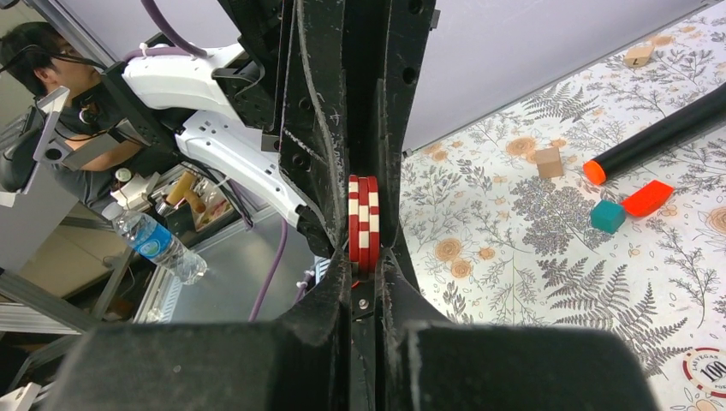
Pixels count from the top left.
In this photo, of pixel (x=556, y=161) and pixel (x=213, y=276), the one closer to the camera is pixel (x=556, y=161).
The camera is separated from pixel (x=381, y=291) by 98mm.
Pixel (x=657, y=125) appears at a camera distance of 458mm.
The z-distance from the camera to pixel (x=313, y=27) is 160mm.
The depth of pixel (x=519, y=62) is 729mm.
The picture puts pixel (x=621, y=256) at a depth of 403mm.
